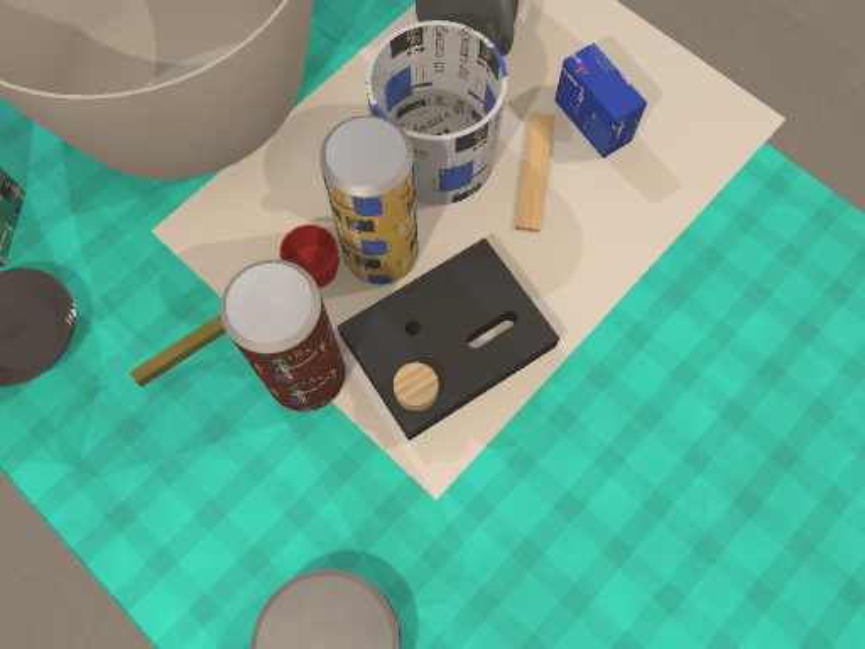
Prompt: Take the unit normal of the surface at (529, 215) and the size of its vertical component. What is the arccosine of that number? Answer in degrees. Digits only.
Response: 0

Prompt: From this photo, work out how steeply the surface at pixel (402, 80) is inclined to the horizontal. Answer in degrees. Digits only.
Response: 89

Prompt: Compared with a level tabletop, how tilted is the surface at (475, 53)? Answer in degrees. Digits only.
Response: 89

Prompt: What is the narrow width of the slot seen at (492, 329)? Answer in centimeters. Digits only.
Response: 1

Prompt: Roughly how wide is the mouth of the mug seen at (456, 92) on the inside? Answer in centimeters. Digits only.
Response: 8

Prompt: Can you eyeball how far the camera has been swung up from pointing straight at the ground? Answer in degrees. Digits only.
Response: 20

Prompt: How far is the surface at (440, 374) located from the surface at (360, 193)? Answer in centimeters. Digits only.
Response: 14

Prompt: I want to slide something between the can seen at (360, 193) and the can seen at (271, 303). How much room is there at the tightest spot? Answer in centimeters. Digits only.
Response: 5

